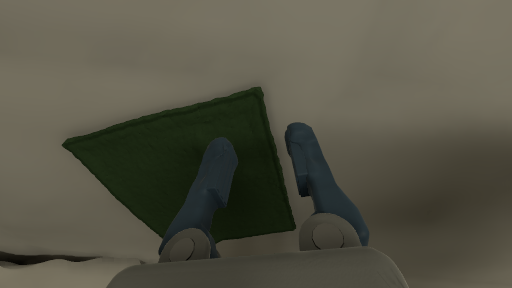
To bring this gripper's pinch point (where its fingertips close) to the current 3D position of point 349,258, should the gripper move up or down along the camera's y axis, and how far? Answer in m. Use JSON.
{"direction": "down", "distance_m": 0.023}

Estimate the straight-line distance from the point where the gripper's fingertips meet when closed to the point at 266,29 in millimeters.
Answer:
96

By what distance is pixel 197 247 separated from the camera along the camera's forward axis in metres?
0.068

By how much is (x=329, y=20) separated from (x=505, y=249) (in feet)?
1.665

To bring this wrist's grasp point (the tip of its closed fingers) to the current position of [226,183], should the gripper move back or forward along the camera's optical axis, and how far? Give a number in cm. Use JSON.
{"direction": "back", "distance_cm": 1.9}

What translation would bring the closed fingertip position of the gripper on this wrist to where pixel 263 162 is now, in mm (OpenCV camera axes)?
(6, 20, 99)

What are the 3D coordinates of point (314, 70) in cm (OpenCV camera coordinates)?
(5.3, -6.7, 17.4)

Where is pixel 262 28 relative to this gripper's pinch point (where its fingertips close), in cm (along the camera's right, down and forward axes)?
(0.2, -9.2, 2.8)

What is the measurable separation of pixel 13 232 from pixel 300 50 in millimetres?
586

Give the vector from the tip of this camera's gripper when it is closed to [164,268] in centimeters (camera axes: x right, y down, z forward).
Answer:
(-2.6, 3.1, -7.3)

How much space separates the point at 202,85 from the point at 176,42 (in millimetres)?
40

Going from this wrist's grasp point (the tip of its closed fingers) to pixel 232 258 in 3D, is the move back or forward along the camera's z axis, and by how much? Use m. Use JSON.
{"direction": "back", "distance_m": 0.074}

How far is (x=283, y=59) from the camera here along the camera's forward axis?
0.545 feet

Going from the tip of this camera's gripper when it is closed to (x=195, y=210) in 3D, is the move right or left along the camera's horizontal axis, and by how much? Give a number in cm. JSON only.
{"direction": "left", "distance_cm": 2.9}

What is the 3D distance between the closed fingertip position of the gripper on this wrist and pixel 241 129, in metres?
0.076

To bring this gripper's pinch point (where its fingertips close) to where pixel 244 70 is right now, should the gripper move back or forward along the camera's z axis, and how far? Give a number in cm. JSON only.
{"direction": "forward", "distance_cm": 5.1}

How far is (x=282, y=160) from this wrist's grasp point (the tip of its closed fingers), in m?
0.116

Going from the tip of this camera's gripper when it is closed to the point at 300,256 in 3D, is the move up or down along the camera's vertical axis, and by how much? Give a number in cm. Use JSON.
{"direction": "down", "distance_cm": 2.5}

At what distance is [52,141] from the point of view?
226mm

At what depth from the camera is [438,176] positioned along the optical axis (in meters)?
0.241
